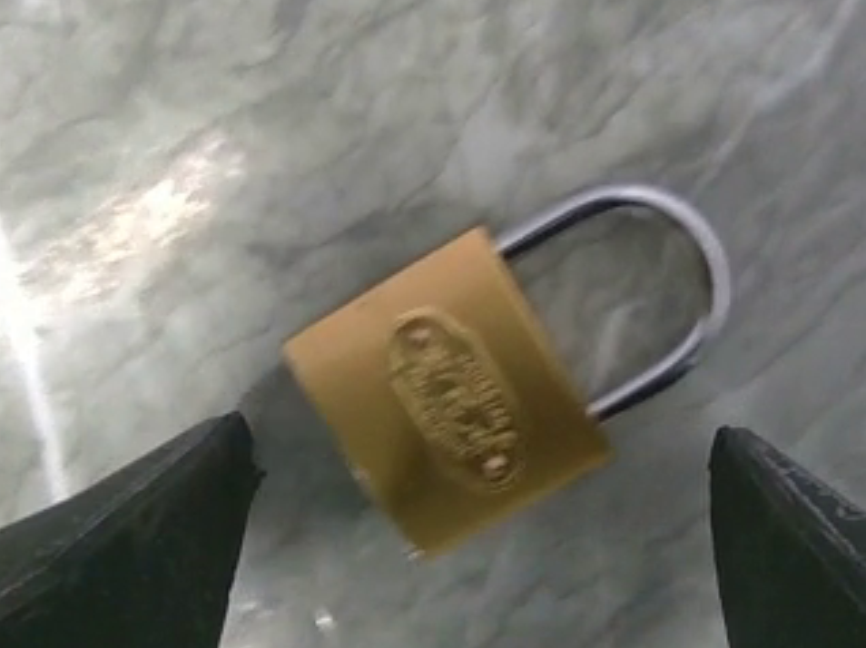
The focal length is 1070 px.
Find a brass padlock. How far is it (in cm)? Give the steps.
Pixel: (434, 377)
Opposite edges: (348, 458), (717, 237)
Apparent span = √((717 - 348)² + (458 - 237)²) = 430 px
Actual span ≈ 6.0 cm
Distance = focal length × actual span / apparent span = 1070 × 6.0 / 430 = 14.9 cm
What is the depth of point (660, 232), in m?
0.151
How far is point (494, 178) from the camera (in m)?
0.148
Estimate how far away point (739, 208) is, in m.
0.151
